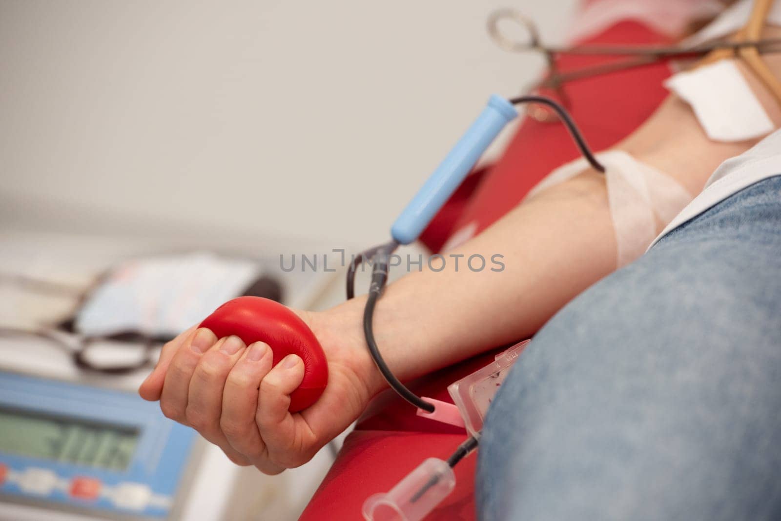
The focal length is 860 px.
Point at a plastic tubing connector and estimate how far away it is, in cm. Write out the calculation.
Location: (453, 169)
Opposite edges: (397, 241), (507, 101)
Size in pixels = √((507 − 397)² + (241 − 101)²) = 178 px
Actual size ≈ 10.5 cm
Distance from the camera = focal length × actual size ÷ size in pixels = 860 × 10.5 ÷ 178 = 50.7 cm
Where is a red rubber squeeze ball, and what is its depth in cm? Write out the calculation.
Location: (277, 338)
Opposite edges: (227, 301), (327, 382)
Size in pixels = √((327 − 227)² + (382 − 301)²) = 129 px
Actual size ≈ 6.6 cm
Distance from the camera = focal length × actual size ÷ size in pixels = 860 × 6.6 ÷ 129 = 44.0 cm
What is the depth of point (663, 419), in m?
0.33
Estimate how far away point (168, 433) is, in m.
0.62
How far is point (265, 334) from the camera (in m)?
0.44
